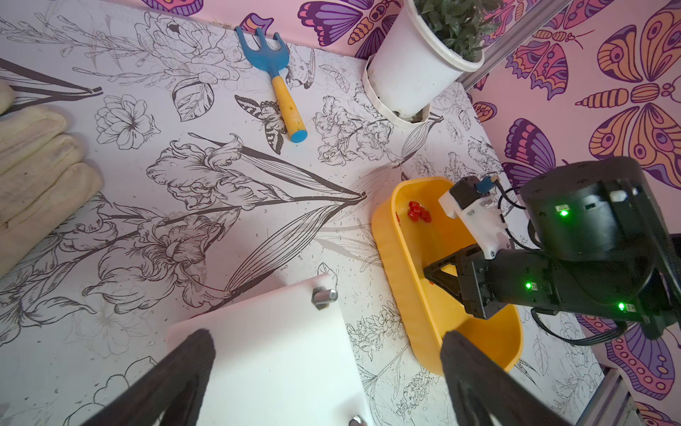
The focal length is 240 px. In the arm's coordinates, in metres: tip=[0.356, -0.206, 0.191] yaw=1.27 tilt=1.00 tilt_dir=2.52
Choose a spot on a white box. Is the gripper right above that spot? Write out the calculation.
White box: at (276, 350)
Spot straight below the gripper: (281, 340)
Offset right in the picture ≈ -0.003 m
Offset up in the picture ≈ -0.005 m
Picture right, in the arm's axes = (cos(yaw), sin(yaw)) = (cos(1.27), sin(1.27)) = (0.296, 0.955)
Picture up, in the arm's axes = (-sin(yaw), cos(yaw)) = (-0.955, 0.296)
Move = offset right × picture right + offset up × picture up = -0.003 × (0.296, 0.955) + (-0.005) × (-0.955, 0.296) = (0.004, -0.004) m
Target = tip + move = (0.356, -0.206) + (0.004, -0.004) = (0.360, -0.210) m
Distance to move = √(0.004² + (-0.004)²) = 0.006 m
Lined up (within 0.02 m)? 0.006 < 0.02, so yes
